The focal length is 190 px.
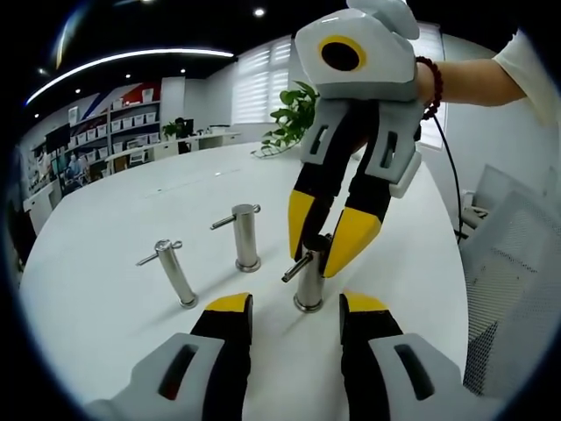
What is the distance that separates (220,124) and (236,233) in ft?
16.034

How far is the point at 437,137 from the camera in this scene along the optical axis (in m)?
1.549

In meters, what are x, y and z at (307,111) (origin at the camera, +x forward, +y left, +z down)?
(0.691, -0.058, -0.426)

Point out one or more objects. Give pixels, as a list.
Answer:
- cotter pin (294,267)

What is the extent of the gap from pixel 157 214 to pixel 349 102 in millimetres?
327

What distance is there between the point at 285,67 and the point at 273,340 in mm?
3579

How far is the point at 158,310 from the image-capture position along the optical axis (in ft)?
0.375

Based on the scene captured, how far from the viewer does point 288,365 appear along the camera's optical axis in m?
0.094

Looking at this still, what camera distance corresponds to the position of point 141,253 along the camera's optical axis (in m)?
0.172

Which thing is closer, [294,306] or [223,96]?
[294,306]

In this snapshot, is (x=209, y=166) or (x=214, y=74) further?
(x=214, y=74)

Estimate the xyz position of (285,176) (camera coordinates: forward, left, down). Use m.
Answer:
(0.477, 0.021, -0.097)

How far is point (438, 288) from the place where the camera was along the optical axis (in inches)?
5.79

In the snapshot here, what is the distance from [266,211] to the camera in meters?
0.293

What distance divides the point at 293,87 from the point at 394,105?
3198 mm

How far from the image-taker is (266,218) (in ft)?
0.895

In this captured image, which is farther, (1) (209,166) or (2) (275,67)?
(2) (275,67)

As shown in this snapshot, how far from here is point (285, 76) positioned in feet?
8.433
